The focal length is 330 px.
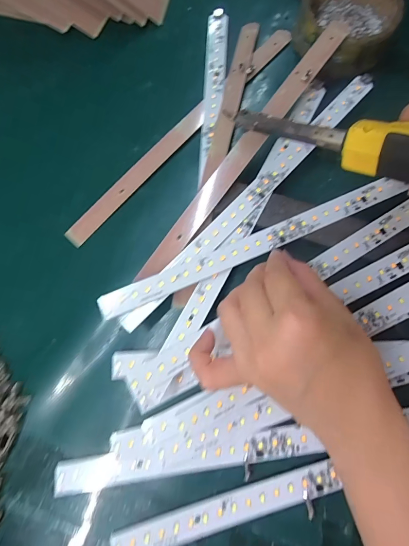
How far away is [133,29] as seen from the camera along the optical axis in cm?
31.2

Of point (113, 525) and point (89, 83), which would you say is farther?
point (89, 83)

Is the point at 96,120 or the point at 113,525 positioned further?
the point at 96,120

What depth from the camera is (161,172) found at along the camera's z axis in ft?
0.95

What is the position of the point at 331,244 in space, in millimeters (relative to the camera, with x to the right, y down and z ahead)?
(101, -25, 252)

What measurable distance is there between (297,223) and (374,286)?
0.07m

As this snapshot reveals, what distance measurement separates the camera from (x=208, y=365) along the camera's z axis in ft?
0.70

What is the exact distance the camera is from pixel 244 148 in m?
0.26

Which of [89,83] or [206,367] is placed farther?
[89,83]

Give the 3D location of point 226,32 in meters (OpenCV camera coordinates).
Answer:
(0.022, -0.238, 0.292)

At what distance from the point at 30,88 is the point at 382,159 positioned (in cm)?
32.2

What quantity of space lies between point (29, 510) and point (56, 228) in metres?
0.20

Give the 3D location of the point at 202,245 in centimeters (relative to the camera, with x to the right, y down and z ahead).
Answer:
(0.0, -2.5, 25.9)

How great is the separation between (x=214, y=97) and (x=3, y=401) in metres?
0.30

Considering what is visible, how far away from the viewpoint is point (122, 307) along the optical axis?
24.9cm

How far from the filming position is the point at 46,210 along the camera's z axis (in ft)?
0.97

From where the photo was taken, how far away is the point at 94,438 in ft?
0.87

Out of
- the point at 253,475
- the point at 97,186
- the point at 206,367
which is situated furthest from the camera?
the point at 97,186

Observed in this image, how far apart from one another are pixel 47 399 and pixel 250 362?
165 mm

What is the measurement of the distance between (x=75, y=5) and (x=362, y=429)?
42.4 cm

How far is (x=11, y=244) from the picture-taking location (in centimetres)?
29.0

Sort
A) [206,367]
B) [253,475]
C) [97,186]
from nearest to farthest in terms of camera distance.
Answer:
[206,367], [253,475], [97,186]

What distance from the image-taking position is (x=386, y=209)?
0.25 m
